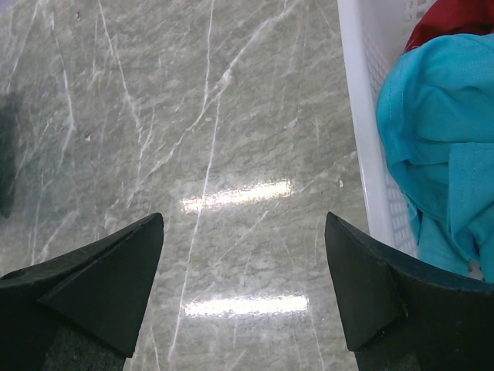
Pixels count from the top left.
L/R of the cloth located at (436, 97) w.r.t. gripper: right
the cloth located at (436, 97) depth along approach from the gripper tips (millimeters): 102
